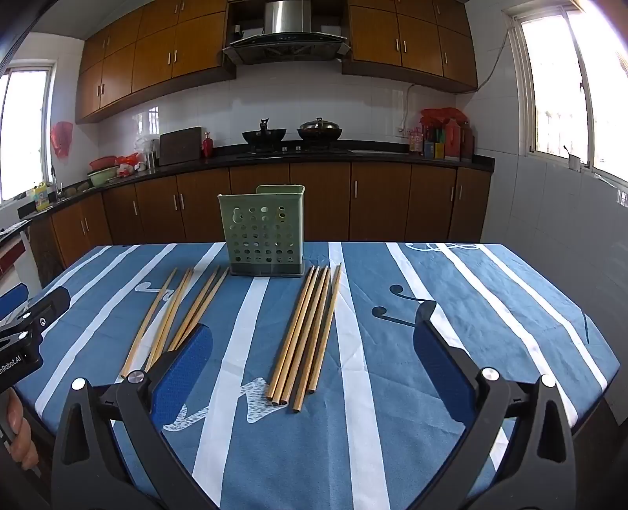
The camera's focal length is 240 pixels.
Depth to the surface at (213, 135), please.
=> Looks like 1745 millimeters.
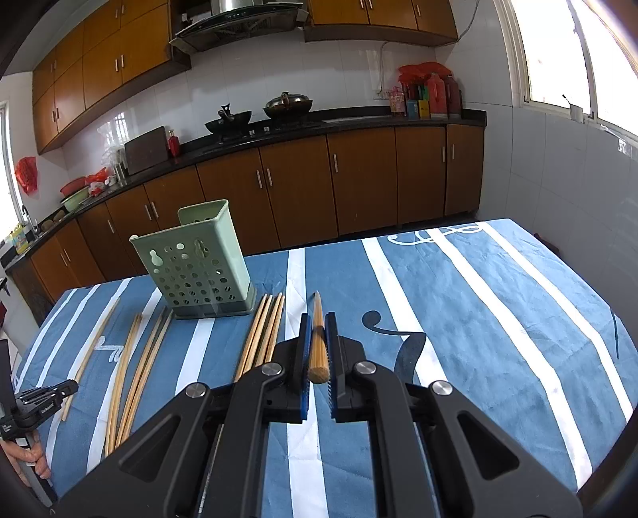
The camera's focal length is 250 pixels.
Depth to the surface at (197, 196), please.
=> Looks like 1289 millimeters.
